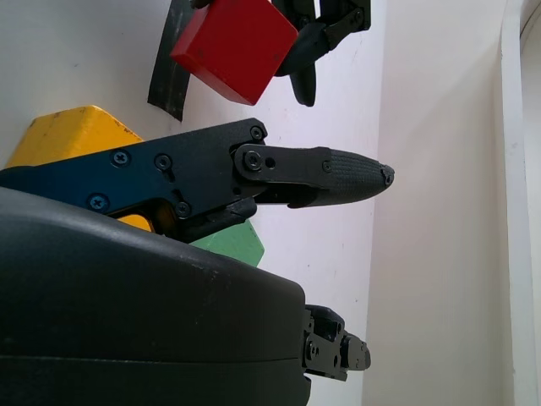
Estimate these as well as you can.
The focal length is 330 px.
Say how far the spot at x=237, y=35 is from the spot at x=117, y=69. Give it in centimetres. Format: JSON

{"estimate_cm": 7}

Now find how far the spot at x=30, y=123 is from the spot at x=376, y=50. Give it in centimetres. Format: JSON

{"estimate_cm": 76}

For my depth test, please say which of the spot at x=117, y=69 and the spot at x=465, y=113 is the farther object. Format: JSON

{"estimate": "spot at x=465, y=113"}

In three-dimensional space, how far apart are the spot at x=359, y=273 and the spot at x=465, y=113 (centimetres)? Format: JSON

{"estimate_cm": 53}

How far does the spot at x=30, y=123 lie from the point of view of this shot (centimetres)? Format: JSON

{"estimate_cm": 14}

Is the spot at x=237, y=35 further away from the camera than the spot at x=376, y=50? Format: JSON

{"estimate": false}

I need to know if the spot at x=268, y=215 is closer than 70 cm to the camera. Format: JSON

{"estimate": true}

